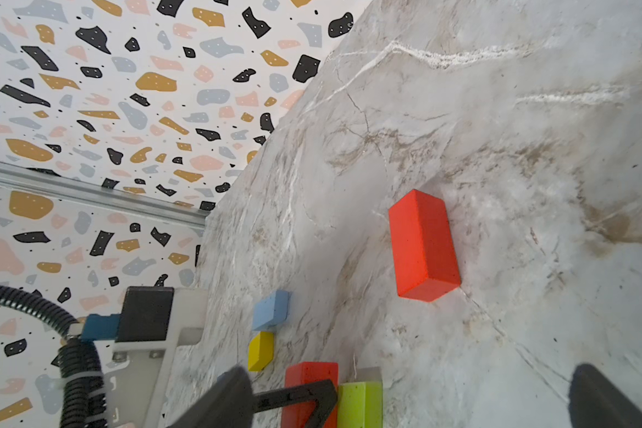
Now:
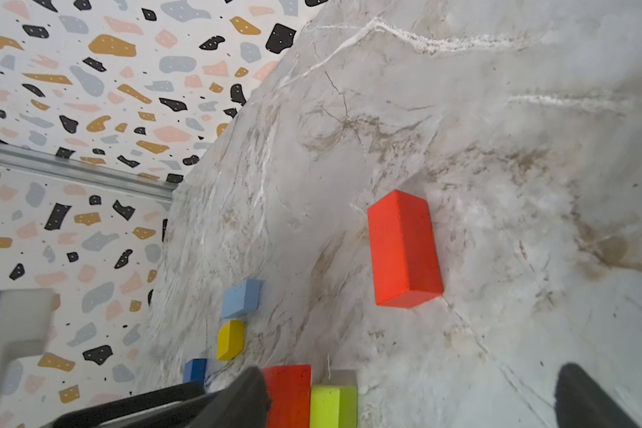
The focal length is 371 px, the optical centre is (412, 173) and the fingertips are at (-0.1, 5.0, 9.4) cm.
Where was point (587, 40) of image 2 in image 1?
[585, 42]
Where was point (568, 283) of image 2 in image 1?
[576, 262]
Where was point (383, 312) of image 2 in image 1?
[405, 307]
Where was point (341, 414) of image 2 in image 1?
[367, 409]
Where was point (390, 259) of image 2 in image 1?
[410, 254]
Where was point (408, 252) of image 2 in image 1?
[426, 245]
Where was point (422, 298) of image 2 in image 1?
[442, 290]
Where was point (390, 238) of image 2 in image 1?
[410, 235]
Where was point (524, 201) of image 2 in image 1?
[533, 191]
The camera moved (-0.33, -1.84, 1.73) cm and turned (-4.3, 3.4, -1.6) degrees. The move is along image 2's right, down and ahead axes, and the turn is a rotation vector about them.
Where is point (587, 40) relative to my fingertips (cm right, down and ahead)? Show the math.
Match in image 1: (585, 42)
Lens distortion: small
With the camera's turn undone = (585, 42) rotated by (4.3, -3.4, 1.6) degrees = (567, 18)
Parallax in y = 18 − 40 = -22 px
Pixels from centre = 18 − 173 = -155 px
Depth = (focal length × move down − pixels from centre × move ahead) / parallax = (371 × (-1.84) − (-155) × 1.73) / (-22) = (-682.64 − (-268.15)) / (-22) = -414.49 / (-22) = 18.8 cm
Right of the camera ≈ 9.0 cm
Down from the camera ≈ -6.4 cm
From the fingertips = (right, down, depth) − fingertips = (9.0, -6.4, 18.8) − (-0.1, 5.0, 9.4) = (9.1, -11.4, 9.4) cm
Would closing now pinch that exact spot? no
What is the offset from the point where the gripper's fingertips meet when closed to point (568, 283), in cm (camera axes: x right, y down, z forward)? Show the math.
Match in image 1: (576, 262)
Lens distortion: small
With the camera's turn undone = (576, 262) rotated by (4.3, -3.4, 1.6) degrees = (546, 235)
Parallax in y = 235 − 283 = -48 px
Pixels from centre = 235 − 173 = 62 px
Depth = (focal length × move down − pixels from centre × move ahead) / parallax = (371 × (-1.84) − 62 × 1.73) / (-48) = (-682.64 − 107.26) / (-48) = -789.9 / (-48) = 16.5 cm
Right of the camera ≈ 7.0 cm
Down from the camera ≈ 4.6 cm
From the fingertips = (right, down, depth) − fingertips = (7.0, 4.6, 16.5) − (-0.1, 5.0, 9.4) = (7.1, -0.4, 7.1) cm
Would closing now pinch that exact spot? no
